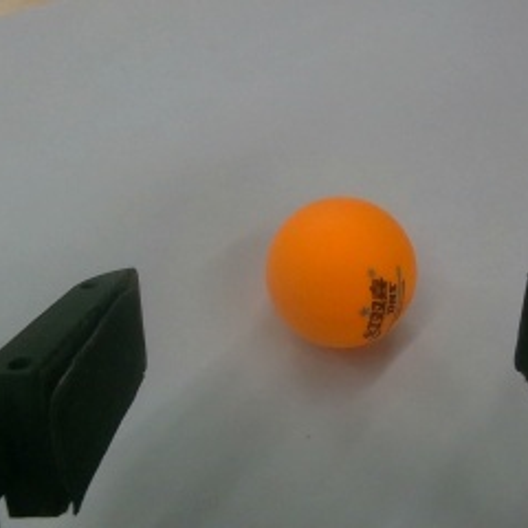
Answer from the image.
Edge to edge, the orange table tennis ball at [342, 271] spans 1.4 inches.
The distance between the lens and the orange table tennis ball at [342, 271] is 4.4 inches.
